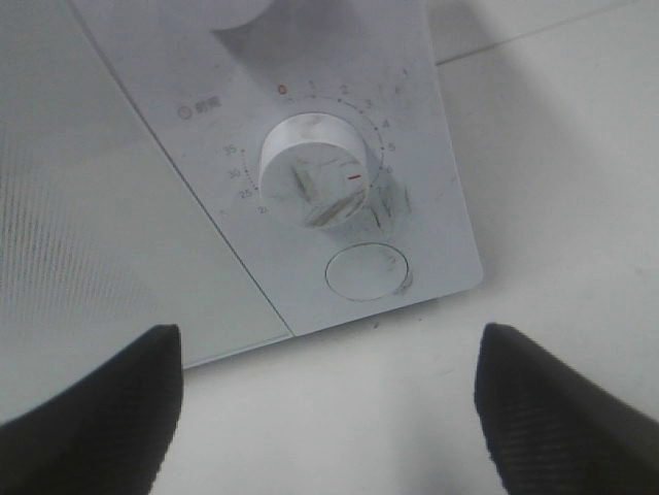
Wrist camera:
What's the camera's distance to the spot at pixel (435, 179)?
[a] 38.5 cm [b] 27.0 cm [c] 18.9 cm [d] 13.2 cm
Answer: [c] 18.9 cm
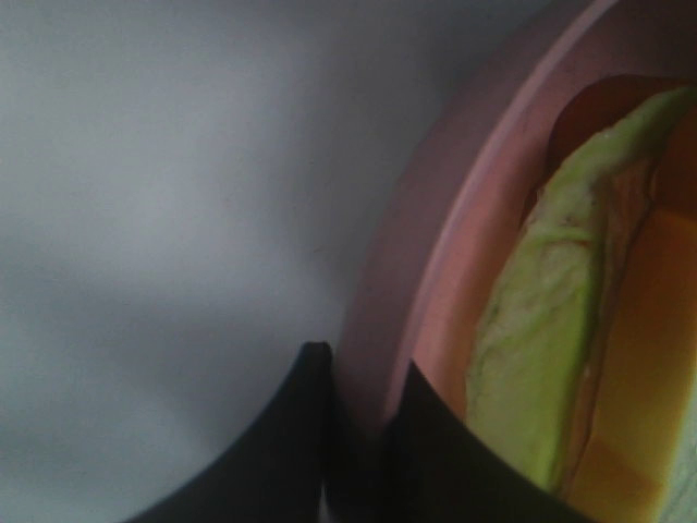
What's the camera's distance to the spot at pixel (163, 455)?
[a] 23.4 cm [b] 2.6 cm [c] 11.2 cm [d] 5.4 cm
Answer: [a] 23.4 cm
